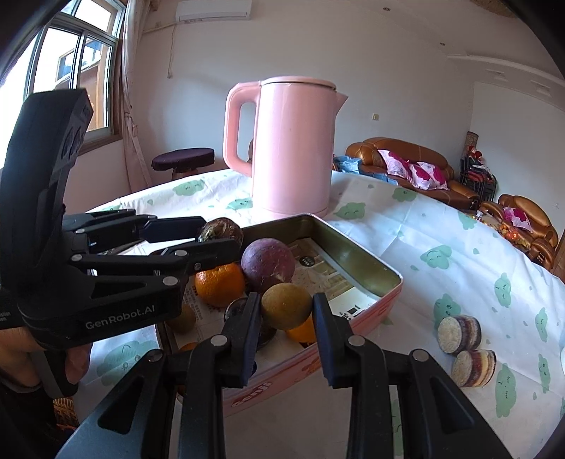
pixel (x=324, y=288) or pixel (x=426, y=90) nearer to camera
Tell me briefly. Between pixel (x=324, y=288) and pixel (x=426, y=90), the one closer to the camera is pixel (x=324, y=288).
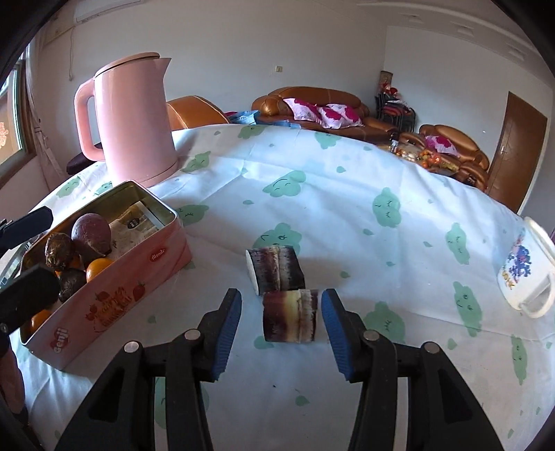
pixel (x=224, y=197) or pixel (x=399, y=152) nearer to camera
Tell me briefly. Between pixel (x=224, y=197) and pixel (x=399, y=152), the one closer to the camera is pixel (x=224, y=197).
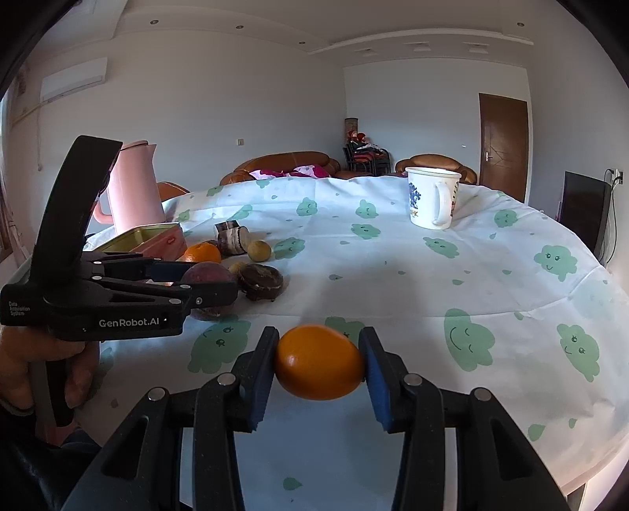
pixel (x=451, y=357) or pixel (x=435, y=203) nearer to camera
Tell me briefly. Between pixel (x=451, y=357) and pixel (x=435, y=203), the one closer to the camera is pixel (x=451, y=357).
